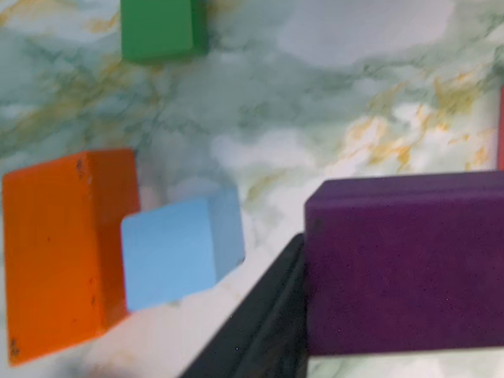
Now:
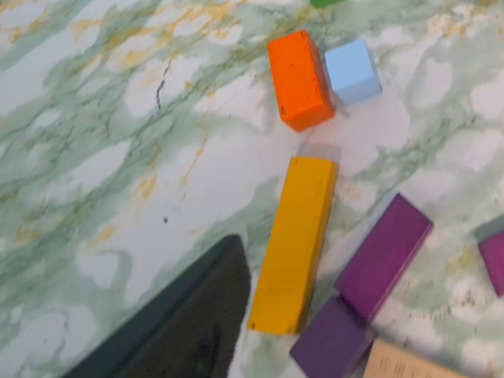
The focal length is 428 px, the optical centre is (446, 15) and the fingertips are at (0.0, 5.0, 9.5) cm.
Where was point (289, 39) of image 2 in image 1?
[55, 176]
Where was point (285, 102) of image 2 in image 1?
[22, 331]
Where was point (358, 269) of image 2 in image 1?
out of view
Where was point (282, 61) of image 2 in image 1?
[29, 231]
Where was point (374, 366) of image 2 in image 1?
out of view
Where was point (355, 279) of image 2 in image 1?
out of view
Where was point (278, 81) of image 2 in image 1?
[14, 280]
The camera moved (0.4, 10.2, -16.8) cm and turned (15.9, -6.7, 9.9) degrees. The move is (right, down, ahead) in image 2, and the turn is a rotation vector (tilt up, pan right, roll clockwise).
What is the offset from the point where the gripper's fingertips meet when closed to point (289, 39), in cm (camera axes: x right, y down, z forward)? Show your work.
Same point in image 1: (55, 176)
Lens distortion: small
Without the rotation = (55, 176) rotated by (-15.9, 6.7, -9.9) degrees = (126, 377)
Parallax in y = 377 - 39 = 338 px
Pixels from centre = 377 - 15 = 362 px
Depth = (focal length * move down - pixels from centre * move ahead) / parallax = (428 * 10.2 - 362 * (-16.8)) / 338 = (4365.6 - (-6081.6)) / 338 = 10447.2 / 338 = 30.9 cm
Right of the camera = (x - centre x) * depth / focal length = (289 - 446) * 30.9 / 428 = -11.3 cm
Down from the camera = (y - centre y) * depth / focal length = (39 - 15) * 30.9 / 428 = 1.7 cm
Offset = (right, down, depth) - fingertips = (-11.3, 1.7, 30.9) - (0.0, 5.0, 9.5) = (-11.3, -3.3, 21.4) cm
Would closing now pinch that exact spot? no
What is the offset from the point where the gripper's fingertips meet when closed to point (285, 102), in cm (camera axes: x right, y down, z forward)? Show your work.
Same point in image 1: (22, 331)
Lens distortion: small
Without the rotation = (22, 331) rotated by (-15.9, 6.7, -9.9) degrees = (79, 600)
Parallax in y = 600 - 102 = 498 px
Pixels from centre = 600 - 15 = 585 px
Depth = (focal length * move down - pixels from centre * move ahead) / parallax = (428 * 10.2 - 585 * (-16.8)) / 498 = (4365.6 - (-9828)) / 498 = 14193.6 / 498 = 28.5 cm
Right of the camera ~ -10.7 cm
Down from the camera ~ 5.5 cm
Offset = (right, down, depth) - fingertips = (-10.7, 5.5, 28.5) - (0.0, 5.0, 9.5) = (-10.7, 0.5, 19.0) cm
Would closing now pinch that exact spot? no
